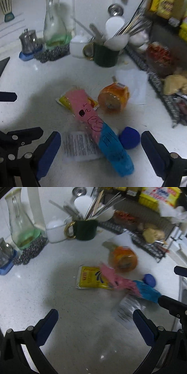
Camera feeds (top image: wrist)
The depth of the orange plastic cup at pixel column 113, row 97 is 22.4 cm.
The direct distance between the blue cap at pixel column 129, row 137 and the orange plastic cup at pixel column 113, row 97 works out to 8.7 cm.
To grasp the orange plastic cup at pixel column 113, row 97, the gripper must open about 6.4 cm.
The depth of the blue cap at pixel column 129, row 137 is 20.6 cm.
